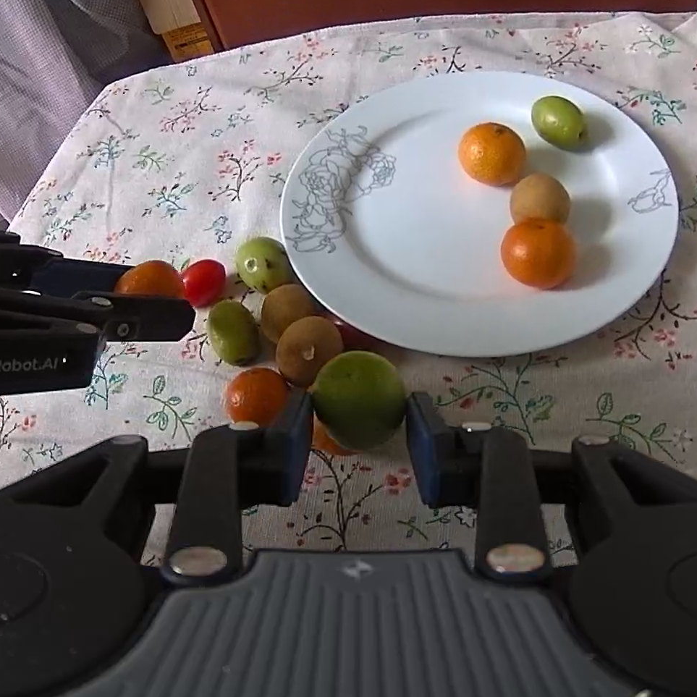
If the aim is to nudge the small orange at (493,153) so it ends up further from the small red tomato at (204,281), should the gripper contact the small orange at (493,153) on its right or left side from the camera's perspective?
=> left
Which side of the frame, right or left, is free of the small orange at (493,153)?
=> left
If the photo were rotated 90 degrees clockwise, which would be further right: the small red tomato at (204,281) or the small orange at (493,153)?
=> the small orange
